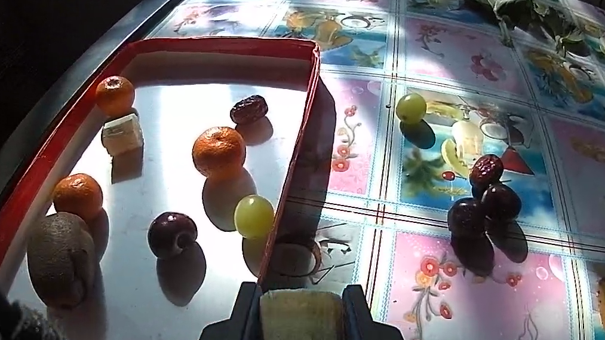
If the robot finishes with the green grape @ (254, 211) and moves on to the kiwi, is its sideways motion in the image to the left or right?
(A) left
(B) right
(A)

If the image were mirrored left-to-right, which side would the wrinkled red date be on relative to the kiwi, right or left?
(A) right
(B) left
(B)

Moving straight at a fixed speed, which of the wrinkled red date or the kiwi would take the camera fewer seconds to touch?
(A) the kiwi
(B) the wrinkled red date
(A)

